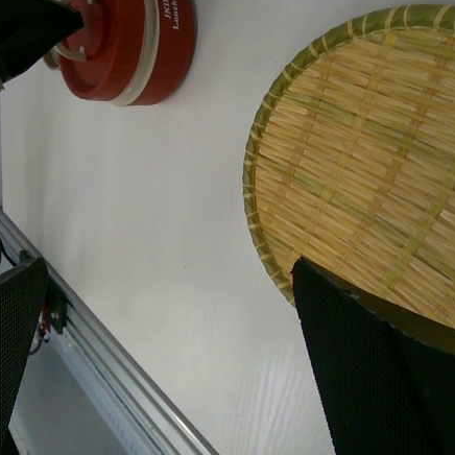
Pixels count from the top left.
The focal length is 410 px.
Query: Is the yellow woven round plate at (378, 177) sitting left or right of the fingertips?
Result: Right.
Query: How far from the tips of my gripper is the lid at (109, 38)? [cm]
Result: 21.2 cm.
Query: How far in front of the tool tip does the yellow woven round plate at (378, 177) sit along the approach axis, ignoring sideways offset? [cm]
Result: 7.3 cm.
